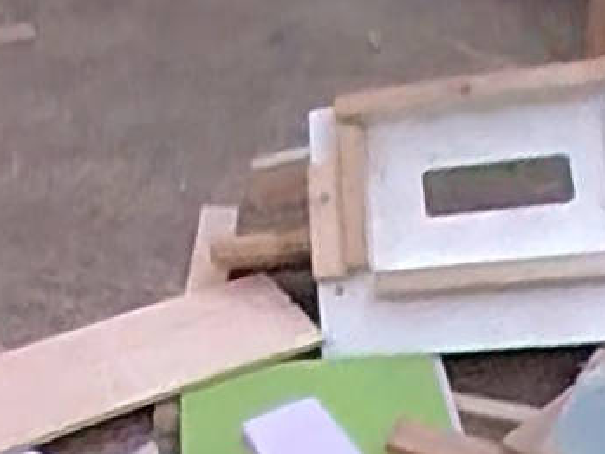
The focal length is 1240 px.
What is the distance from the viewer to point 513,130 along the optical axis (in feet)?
2.901

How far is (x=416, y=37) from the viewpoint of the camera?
1.316m

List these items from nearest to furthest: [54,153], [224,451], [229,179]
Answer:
1. [224,451]
2. [229,179]
3. [54,153]

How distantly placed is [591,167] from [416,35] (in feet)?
1.560

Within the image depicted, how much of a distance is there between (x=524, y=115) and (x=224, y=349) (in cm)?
27.1

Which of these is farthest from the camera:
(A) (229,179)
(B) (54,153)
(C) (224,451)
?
(B) (54,153)

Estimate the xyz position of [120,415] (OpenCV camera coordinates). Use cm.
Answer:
(-12.6, 13.0, 85.4)

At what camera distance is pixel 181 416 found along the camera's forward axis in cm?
85.3

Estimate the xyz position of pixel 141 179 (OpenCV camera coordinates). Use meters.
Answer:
(-0.142, -0.042, 1.082)

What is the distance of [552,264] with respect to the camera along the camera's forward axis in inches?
33.66

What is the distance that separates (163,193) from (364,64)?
302 mm

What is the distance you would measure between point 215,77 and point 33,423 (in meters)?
0.475

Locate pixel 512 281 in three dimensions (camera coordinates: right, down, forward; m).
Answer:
(0.142, 0.037, 0.855)

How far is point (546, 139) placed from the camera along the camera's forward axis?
2.900ft

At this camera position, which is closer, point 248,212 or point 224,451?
point 224,451

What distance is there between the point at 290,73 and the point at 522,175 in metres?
0.420

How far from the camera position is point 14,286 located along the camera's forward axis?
3.238ft

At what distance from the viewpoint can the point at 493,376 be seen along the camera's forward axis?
89.0cm

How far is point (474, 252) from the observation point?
87.3 centimetres

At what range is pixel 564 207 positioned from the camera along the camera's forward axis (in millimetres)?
883

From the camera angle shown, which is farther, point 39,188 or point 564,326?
point 39,188

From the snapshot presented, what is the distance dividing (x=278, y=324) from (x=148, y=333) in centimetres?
9.9

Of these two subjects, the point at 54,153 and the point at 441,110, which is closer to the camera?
the point at 441,110
